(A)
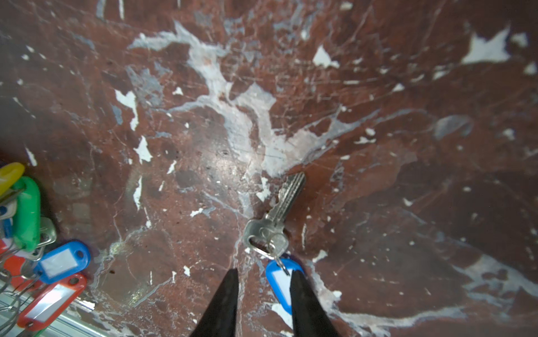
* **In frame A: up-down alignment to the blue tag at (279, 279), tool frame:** 1.7 cm down
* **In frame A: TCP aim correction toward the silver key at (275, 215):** 0.8 cm right and 2.4 cm up
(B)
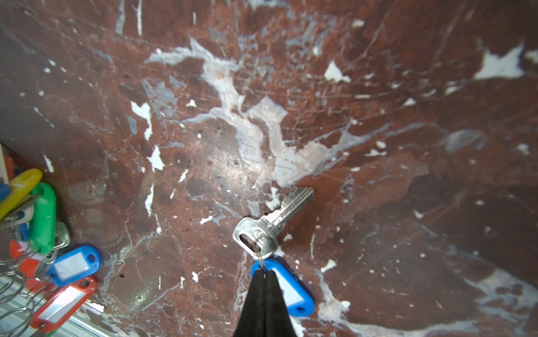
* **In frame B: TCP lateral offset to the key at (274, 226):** 0.8 cm right
